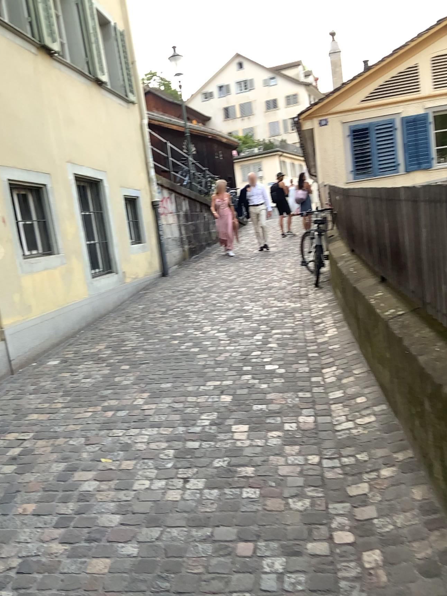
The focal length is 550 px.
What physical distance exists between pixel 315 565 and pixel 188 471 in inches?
38.0

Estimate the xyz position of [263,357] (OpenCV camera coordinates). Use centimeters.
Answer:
(34, 51, 465)

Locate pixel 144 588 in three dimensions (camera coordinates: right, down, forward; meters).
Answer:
(-0.30, 1.09, 2.06)

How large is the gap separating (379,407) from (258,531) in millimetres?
1267

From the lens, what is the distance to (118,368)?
4.80 m

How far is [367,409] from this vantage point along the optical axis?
3290 mm

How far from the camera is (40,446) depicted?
11.1 ft

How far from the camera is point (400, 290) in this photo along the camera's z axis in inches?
123

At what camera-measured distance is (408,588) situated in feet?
6.19

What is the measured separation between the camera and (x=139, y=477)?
2884 millimetres

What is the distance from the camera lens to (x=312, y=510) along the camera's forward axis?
7.97ft

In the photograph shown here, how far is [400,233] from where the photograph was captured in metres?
2.93

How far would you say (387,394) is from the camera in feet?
10.5

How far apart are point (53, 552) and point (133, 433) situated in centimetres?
114

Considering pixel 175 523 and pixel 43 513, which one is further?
pixel 43 513

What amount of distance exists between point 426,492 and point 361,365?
175cm

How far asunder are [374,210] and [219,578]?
97.4 inches

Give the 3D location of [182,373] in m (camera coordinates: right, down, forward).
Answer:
(-0.33, 0.61, 4.47)

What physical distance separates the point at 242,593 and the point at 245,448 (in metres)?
1.12
